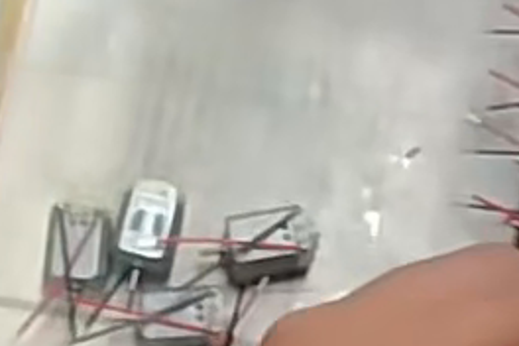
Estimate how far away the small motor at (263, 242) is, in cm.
35.7
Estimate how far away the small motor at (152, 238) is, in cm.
35.7
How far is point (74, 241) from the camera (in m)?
0.35
